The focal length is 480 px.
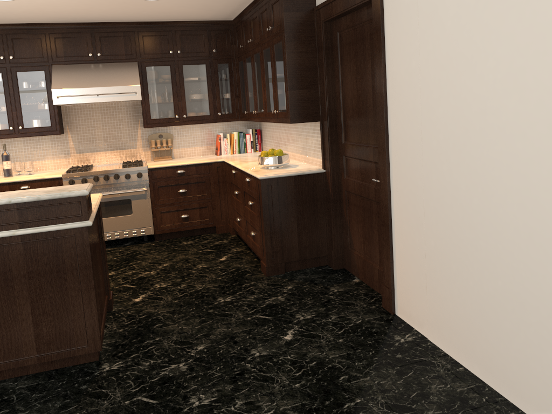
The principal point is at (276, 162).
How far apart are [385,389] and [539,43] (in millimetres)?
1830

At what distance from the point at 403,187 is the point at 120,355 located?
210 cm

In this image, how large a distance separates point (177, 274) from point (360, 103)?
231 centimetres

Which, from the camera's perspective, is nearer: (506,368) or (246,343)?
(506,368)

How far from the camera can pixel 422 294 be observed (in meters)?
2.98

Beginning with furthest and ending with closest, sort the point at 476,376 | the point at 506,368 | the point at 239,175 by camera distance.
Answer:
the point at 239,175
the point at 476,376
the point at 506,368

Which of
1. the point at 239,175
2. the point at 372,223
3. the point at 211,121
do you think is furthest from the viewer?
the point at 211,121

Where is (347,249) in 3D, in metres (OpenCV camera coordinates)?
(0.63, 0.78, 4.22)

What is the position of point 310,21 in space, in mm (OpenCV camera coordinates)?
(299, -1230, 4160)

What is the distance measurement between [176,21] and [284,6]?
211 cm

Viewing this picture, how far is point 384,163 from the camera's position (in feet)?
10.6

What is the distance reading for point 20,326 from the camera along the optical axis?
2767 millimetres

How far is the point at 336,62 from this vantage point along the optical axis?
4.06 meters

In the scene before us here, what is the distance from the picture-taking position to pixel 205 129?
20.5ft

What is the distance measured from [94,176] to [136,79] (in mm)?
1192

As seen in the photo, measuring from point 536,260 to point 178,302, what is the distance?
2673mm

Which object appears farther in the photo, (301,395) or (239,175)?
(239,175)

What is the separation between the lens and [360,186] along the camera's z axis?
12.6 feet

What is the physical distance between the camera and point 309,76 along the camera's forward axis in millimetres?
4204

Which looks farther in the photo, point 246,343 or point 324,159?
point 324,159

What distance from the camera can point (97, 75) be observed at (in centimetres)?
540

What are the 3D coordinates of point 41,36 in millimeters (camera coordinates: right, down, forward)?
(-2632, -1408, 5335)

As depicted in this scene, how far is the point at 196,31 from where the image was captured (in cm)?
582
